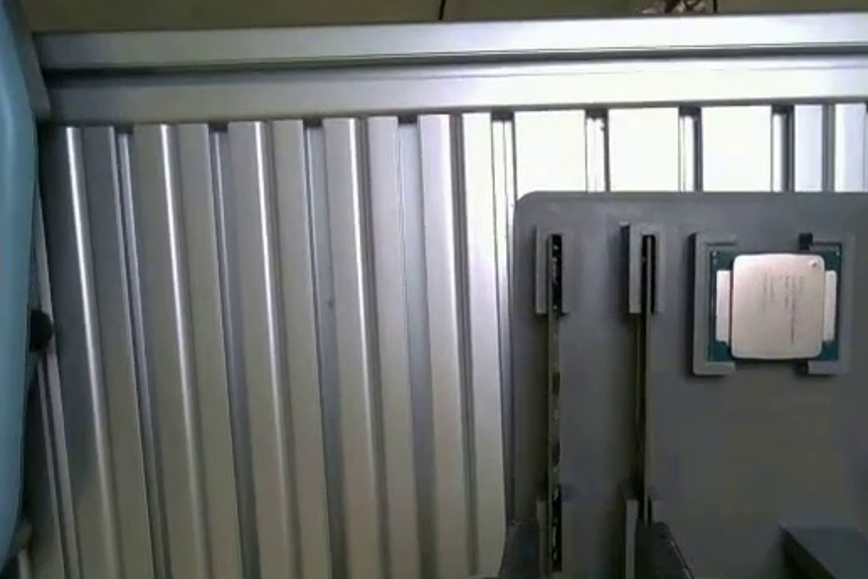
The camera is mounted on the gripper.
Would a ruler show the processor chip as wider than 6 centimeters?
=> nope
